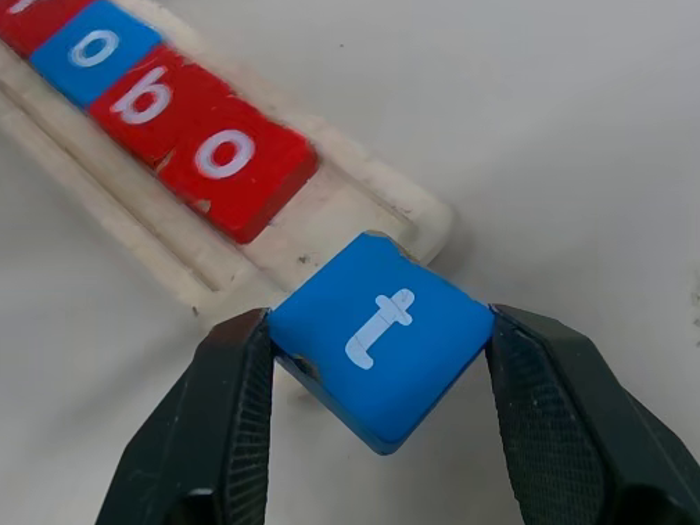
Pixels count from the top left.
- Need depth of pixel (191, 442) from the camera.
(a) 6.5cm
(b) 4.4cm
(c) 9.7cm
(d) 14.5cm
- (a)
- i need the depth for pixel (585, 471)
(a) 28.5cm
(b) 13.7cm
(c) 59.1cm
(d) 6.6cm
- (d)
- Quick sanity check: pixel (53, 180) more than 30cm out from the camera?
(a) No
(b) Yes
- (a)
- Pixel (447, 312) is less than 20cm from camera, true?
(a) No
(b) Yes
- (b)
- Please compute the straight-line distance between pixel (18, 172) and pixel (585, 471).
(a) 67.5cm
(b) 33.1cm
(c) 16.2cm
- (c)
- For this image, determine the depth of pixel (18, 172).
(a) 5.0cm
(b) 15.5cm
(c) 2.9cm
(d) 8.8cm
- (b)
